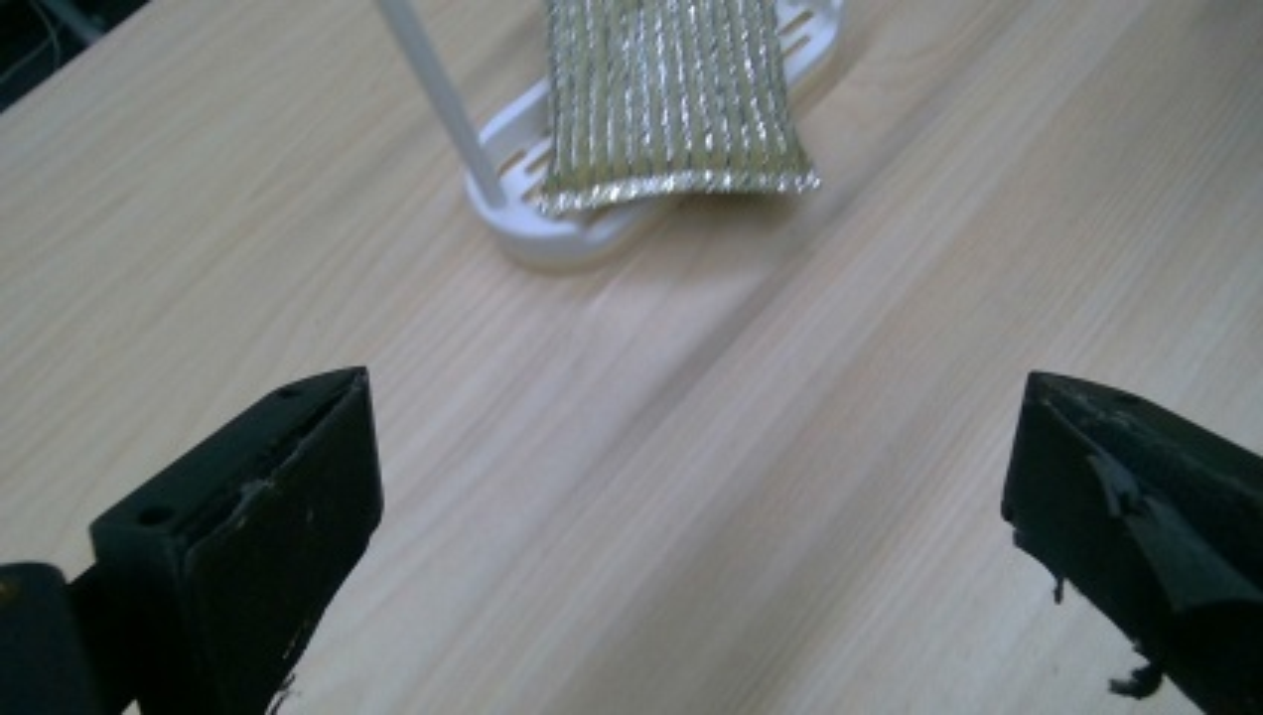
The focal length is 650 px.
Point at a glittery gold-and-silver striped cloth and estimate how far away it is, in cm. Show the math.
Pixel: (668, 96)
Edges: (552, 107), (787, 107)
Size in pixels = 787 - 552 = 235 px
Actual size: about 8.4 cm
Depth = focal length * actual size / size in pixels = 650 * 8.4 / 235 = 23.2 cm
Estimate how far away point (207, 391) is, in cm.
24.8
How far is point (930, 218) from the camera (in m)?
0.23
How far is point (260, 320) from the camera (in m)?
0.26
